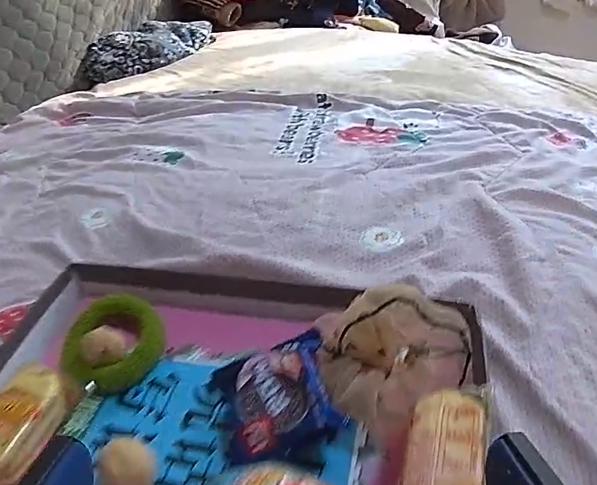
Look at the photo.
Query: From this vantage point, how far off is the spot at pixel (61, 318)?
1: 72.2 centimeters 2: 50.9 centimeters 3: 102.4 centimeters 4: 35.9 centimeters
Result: 4: 35.9 centimeters
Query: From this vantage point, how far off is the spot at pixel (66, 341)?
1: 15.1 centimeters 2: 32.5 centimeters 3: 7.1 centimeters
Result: 2: 32.5 centimeters
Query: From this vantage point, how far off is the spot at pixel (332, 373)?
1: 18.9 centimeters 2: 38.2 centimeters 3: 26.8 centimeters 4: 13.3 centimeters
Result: 3: 26.8 centimeters
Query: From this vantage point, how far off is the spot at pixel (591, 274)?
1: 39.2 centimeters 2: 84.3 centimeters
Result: 1: 39.2 centimeters
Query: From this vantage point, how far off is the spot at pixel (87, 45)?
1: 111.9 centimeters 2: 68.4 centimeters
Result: 1: 111.9 centimeters
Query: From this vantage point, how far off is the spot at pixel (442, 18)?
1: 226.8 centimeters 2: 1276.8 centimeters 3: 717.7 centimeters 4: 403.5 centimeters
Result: 1: 226.8 centimeters
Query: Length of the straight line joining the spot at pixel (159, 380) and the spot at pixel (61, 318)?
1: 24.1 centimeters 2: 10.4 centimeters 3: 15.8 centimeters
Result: 2: 10.4 centimeters
